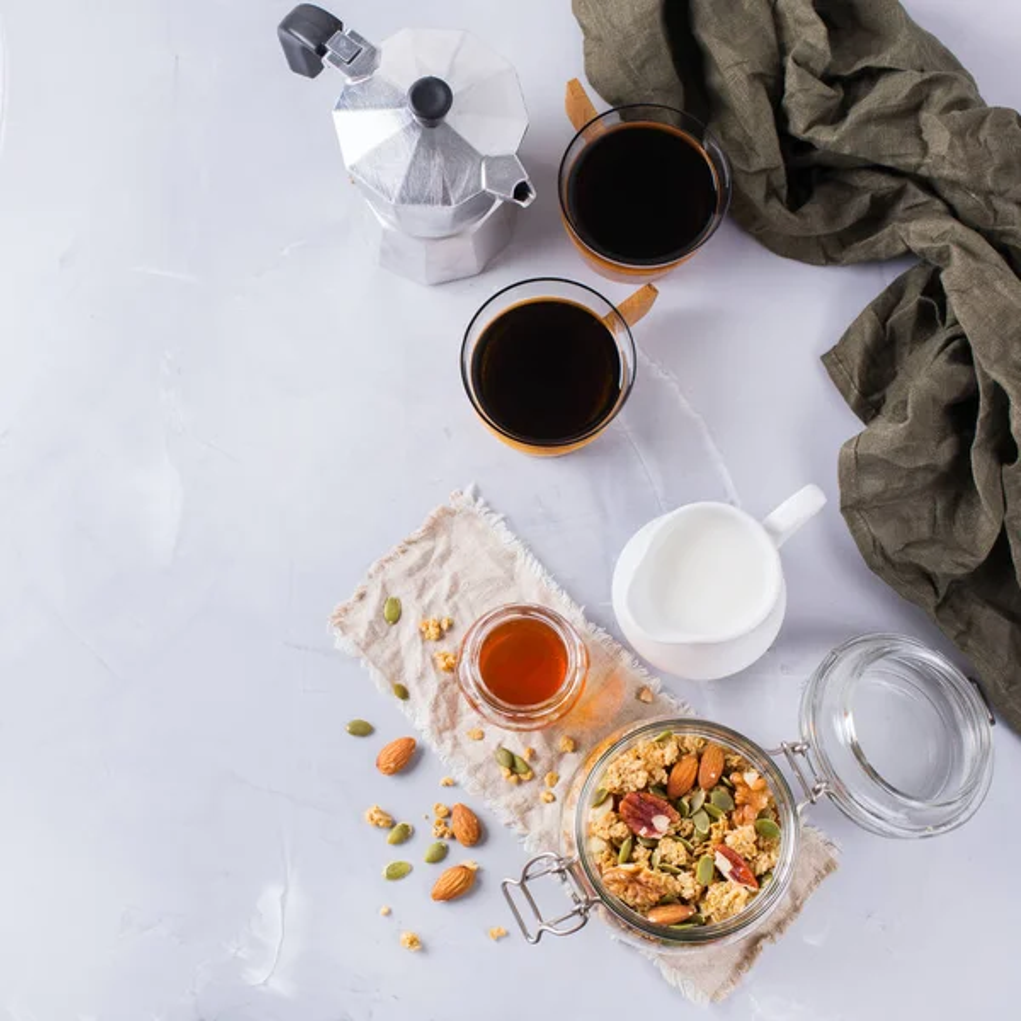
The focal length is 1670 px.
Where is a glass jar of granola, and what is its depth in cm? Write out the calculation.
Pixel: (735, 802)
Edges: (511, 907), (984, 703)
Size in the image = sqrt((984 - 511)^2 + (907 - 703)^2) = 515 px
Actual size ≈ 22.9 cm
Depth = focal length * actual size / size in the image = 1670 * 22.9 / 515 = 74.3 cm
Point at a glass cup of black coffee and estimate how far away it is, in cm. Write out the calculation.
Pixel: (550, 363)
Edges: (482, 419), (654, 288)
Size in the image = sqrt((654 - 482)^2 + (419 - 288)^2) = 216 px
Actual size ≈ 10.1 cm
Depth = focal length * actual size / size in the image = 1670 * 10.1 / 216 = 78.1 cm
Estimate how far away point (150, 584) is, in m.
0.81
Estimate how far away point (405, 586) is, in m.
0.80
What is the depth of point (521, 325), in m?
0.78
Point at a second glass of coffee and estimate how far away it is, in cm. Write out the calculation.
Pixel: (640, 189)
Edges: (637, 279), (645, 104)
Size in the image = sqrt((645 - 637)^2 + (279 - 104)^2) = 175 px
Actual size ≈ 8.2 cm
Depth = focal length * actual size / size in the image = 1670 * 8.2 / 175 = 78.3 cm
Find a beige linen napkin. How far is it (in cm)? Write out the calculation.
Pixel: (434, 705)
Edges: (393, 552), (756, 955)
Size in the image = sqrt((756 - 393)^2 + (955 - 552)^2) = 542 px
Actual size ≈ 25.8 cm
Depth = focal length * actual size / size in the image = 1670 * 25.8 / 542 = 79.5 cm
